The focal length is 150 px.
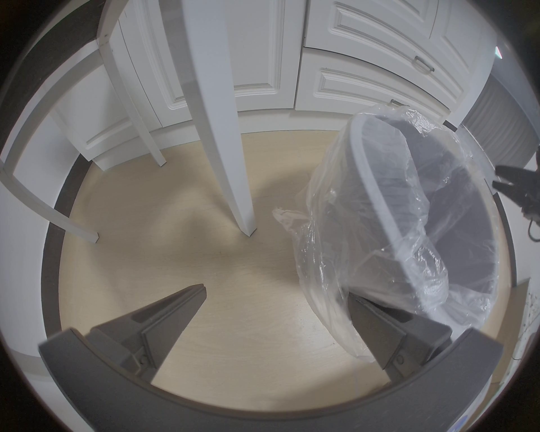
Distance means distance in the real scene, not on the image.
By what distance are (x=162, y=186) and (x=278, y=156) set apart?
34.7 cm

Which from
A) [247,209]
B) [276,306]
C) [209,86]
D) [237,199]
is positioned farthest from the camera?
[276,306]

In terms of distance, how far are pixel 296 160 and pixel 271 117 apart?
0.16 metres

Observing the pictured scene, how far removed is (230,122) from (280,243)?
0.25m

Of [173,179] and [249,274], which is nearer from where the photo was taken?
[249,274]

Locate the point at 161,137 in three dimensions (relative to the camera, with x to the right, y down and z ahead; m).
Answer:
(-0.357, -0.260, 0.377)

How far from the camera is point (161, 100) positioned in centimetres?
26.5

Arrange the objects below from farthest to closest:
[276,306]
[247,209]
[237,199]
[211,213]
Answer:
[211,213] > [276,306] > [247,209] > [237,199]

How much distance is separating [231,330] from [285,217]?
0.838ft

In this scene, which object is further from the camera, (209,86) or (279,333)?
(279,333)

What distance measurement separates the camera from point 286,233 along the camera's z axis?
0.31 meters

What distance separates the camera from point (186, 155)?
1.322ft

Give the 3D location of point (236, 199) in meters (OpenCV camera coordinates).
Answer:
(-0.039, -0.020, 0.168)

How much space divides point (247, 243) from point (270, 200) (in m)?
0.12

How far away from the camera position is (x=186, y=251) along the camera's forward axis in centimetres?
28.7

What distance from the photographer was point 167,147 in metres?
0.42

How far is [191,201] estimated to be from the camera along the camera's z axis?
13.28 inches

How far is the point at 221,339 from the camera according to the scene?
216 mm

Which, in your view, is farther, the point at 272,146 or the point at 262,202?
the point at 272,146

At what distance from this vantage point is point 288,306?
0.813ft

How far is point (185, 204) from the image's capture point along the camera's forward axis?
33.3 cm

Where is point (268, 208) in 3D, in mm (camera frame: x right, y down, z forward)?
(-3, -17, 332)

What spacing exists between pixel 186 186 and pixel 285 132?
35.5cm
